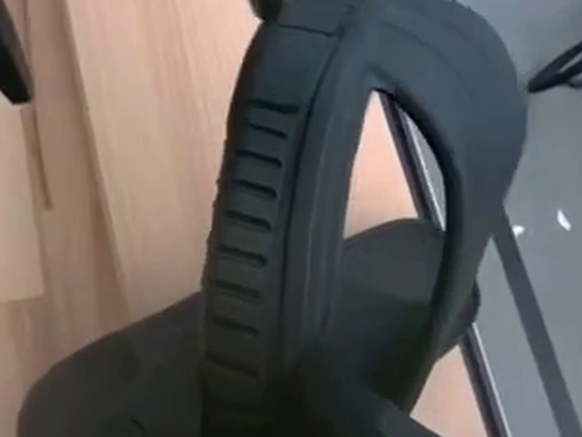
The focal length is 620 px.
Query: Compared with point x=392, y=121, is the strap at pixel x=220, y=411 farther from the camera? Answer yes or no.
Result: no
